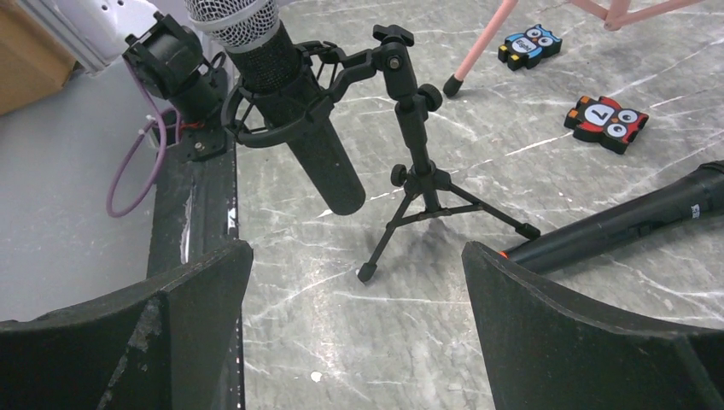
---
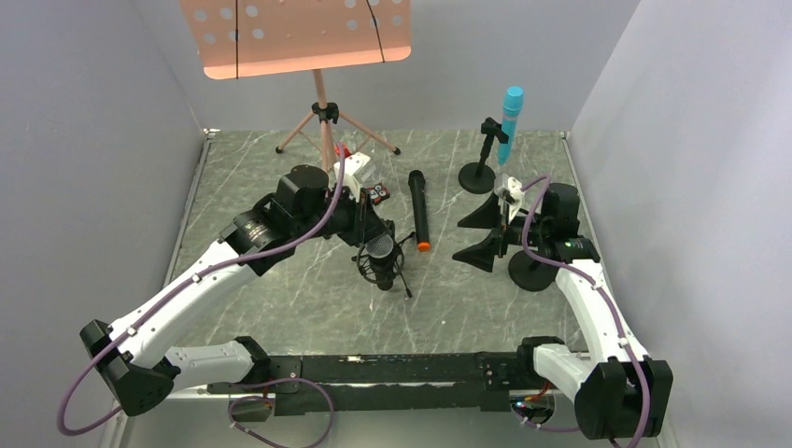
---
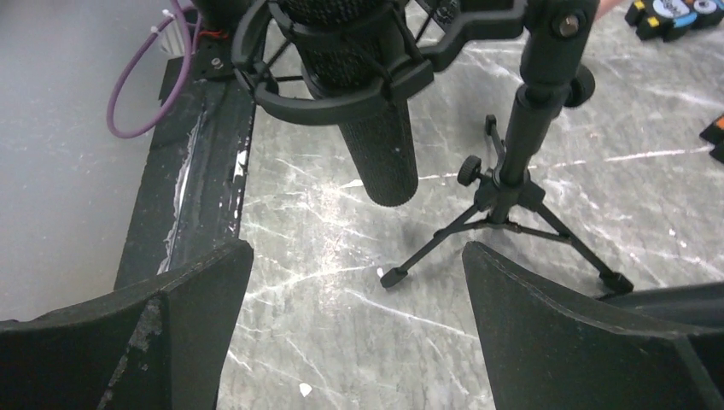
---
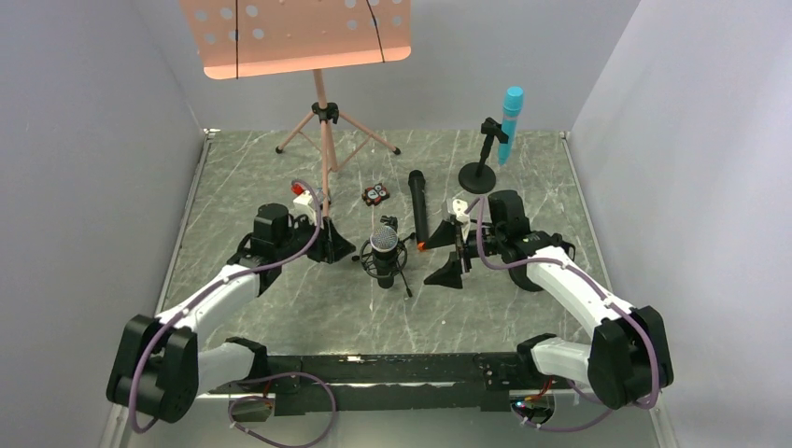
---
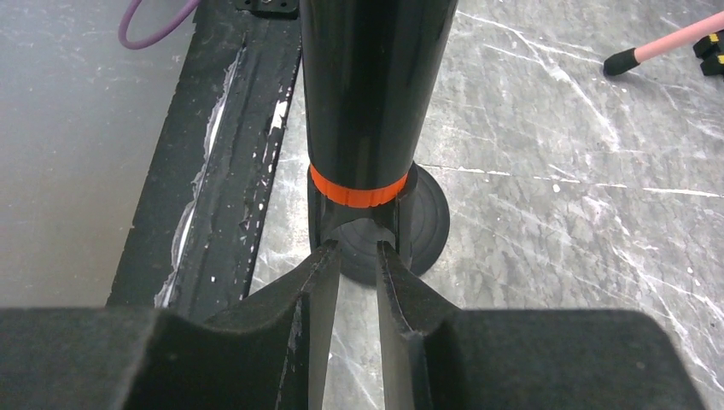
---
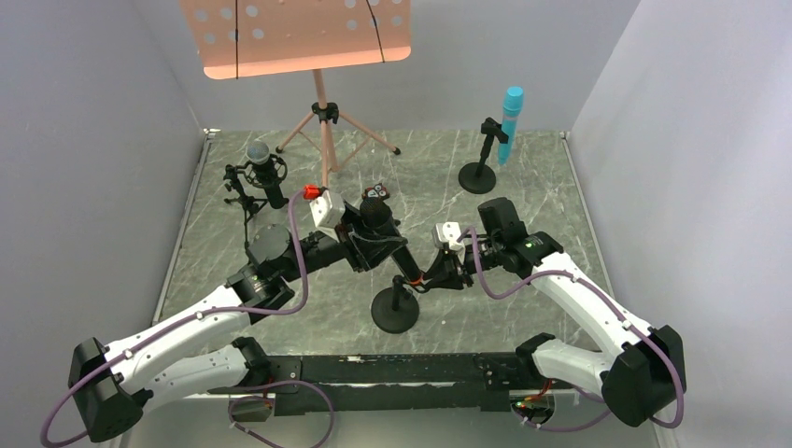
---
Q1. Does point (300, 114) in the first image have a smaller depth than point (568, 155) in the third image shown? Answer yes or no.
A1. yes

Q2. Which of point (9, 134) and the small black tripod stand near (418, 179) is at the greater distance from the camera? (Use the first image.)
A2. point (9, 134)

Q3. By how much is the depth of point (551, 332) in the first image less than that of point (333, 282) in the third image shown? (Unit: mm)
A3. 236

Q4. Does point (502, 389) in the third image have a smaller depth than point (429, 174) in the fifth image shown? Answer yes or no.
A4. yes

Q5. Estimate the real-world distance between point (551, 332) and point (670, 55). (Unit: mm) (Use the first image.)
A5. 537

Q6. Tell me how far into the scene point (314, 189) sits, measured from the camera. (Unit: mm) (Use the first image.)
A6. 464

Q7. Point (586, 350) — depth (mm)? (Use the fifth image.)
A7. 31

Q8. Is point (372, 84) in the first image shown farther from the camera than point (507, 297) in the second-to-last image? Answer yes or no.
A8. yes

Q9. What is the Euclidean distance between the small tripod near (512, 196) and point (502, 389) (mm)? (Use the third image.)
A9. 149

